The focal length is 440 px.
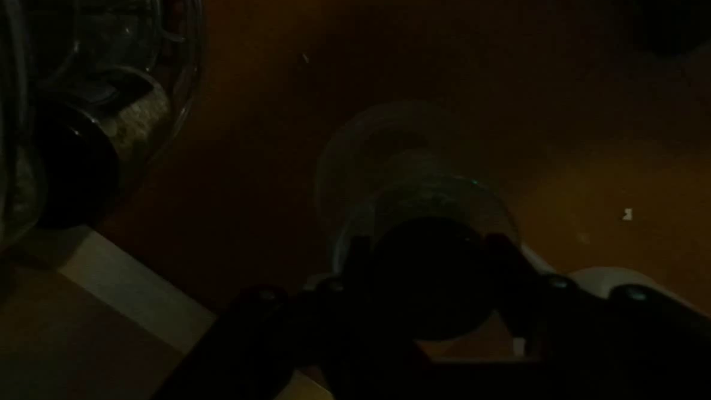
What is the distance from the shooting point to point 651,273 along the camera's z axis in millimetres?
299

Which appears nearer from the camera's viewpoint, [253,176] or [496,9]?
[496,9]

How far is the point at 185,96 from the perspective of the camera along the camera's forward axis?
9.06 inches

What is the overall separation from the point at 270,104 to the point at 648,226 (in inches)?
9.82

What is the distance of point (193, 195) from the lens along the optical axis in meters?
0.266

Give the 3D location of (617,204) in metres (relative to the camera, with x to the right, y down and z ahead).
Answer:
(0.164, 0.003, 0.279)

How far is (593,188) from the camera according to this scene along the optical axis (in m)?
0.274

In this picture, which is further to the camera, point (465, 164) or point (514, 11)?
point (465, 164)

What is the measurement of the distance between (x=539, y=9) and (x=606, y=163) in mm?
101

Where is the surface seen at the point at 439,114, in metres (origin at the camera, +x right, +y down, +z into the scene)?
(0.048, -0.049, 0.252)

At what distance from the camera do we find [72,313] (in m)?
0.222

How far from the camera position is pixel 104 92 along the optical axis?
178mm

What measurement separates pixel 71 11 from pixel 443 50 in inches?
7.25

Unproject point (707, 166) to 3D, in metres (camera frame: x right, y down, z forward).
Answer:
(0.213, -0.020, 0.271)

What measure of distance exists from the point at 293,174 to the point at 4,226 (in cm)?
18.0

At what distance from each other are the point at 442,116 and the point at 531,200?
8.0cm

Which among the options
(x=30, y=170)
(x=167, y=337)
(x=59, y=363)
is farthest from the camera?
(x=167, y=337)

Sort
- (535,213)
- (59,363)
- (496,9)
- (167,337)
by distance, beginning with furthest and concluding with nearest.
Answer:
(535,213)
(167,337)
(496,9)
(59,363)

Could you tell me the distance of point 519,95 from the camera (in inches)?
9.86

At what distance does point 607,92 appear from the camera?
25.1cm

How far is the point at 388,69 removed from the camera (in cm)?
24.3

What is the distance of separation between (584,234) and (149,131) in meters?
0.261
